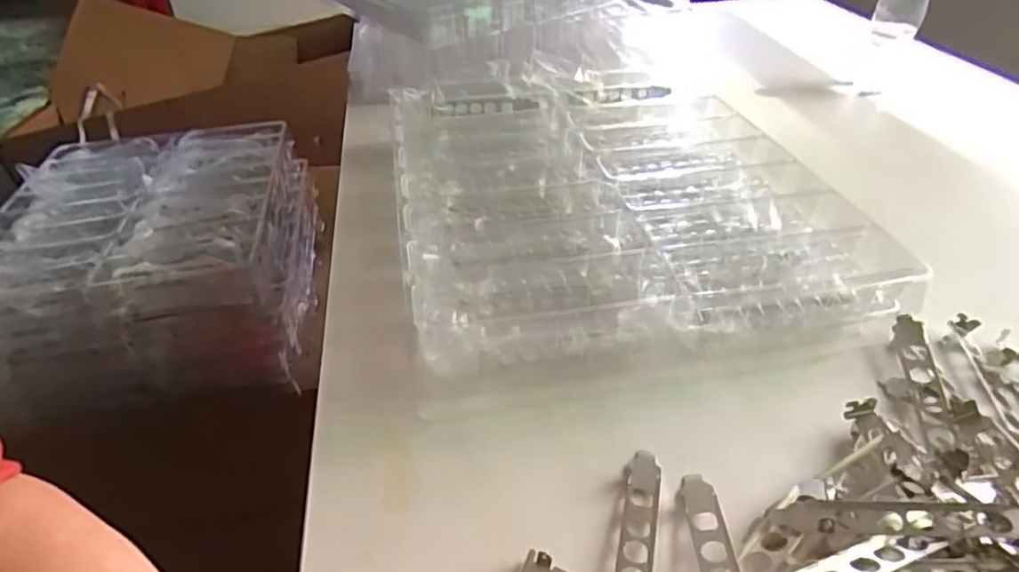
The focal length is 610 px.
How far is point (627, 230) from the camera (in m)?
0.510
